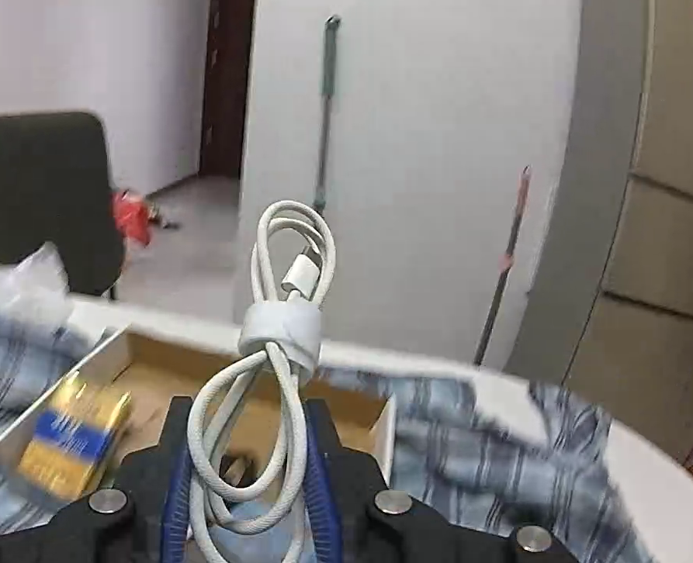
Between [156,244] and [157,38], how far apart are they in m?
1.573

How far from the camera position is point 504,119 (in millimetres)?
1282

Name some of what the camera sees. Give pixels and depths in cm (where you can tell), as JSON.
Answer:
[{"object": "blue plaid cloth", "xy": [516, 446], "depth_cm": 35.1}, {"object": "coiled white cable", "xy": [279, 384]}, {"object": "black chair", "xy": [43, 190], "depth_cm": 93.2}, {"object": "open cardboard box", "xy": [369, 430], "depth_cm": 38.9}]

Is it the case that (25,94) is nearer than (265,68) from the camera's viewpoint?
No

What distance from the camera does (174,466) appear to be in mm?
87

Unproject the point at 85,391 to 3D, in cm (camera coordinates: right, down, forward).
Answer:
(-17.4, 7.6, 28.3)

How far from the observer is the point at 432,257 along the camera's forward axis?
57.16 inches

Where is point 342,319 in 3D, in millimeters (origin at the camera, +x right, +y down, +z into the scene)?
(-12, 122, 1556)

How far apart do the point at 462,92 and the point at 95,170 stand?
1014mm

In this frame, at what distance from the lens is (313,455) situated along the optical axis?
103 millimetres

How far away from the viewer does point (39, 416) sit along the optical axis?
10.93 inches

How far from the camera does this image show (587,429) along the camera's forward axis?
0.418 metres

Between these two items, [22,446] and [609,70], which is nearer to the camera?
[22,446]

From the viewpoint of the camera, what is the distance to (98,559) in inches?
2.33

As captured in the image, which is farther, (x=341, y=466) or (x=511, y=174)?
(x=511, y=174)

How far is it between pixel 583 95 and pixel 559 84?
4.30 inches

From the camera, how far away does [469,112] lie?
1289mm

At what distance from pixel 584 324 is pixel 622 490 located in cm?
69.7
